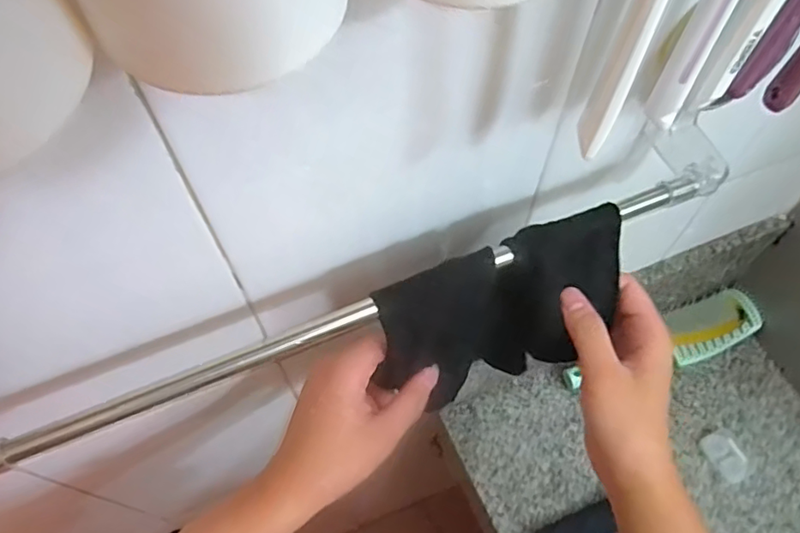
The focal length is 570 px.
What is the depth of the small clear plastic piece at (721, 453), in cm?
65.4
